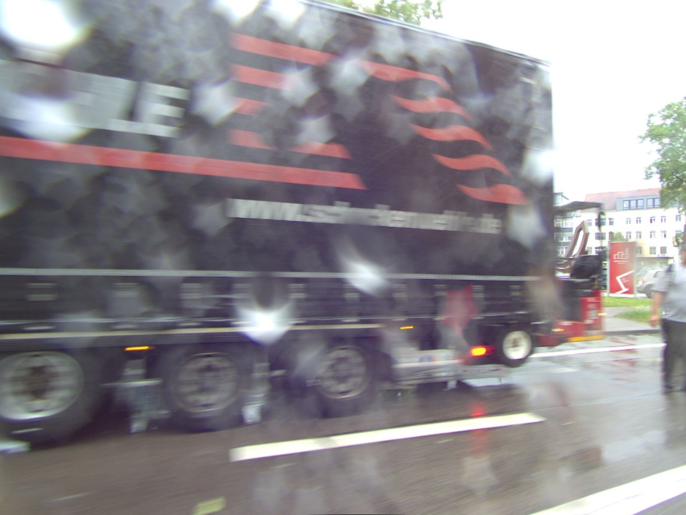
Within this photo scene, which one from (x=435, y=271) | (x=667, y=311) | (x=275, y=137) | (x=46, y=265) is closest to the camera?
(x=46, y=265)

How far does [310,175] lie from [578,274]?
365 centimetres

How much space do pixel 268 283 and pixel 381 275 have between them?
1189 mm

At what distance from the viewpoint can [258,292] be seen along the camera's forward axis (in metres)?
3.98

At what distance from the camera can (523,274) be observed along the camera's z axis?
5.03 meters

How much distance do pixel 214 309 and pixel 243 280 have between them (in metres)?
0.35

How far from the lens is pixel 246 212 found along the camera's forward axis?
3.97m

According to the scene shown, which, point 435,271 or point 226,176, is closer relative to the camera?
point 226,176

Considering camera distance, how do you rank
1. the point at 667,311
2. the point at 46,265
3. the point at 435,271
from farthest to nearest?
the point at 667,311
the point at 435,271
the point at 46,265

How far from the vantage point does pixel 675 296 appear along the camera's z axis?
5.17 metres

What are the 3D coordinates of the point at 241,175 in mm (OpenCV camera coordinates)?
(-941, -733, 3966)

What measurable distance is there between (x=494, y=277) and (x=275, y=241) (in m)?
2.61

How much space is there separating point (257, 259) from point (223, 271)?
0.32m

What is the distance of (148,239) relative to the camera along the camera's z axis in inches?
144

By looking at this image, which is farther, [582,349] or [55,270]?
[582,349]

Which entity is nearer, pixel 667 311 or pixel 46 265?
pixel 46 265

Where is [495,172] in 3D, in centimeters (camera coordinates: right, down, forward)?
(171, -91, 469)

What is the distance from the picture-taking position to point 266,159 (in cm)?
401

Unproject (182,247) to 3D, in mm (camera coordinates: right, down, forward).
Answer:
(-1419, -87, 3785)

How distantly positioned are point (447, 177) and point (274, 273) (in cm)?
208

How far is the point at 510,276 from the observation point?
16.3ft

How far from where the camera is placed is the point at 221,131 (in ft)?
12.8

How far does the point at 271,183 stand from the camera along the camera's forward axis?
4.00 metres
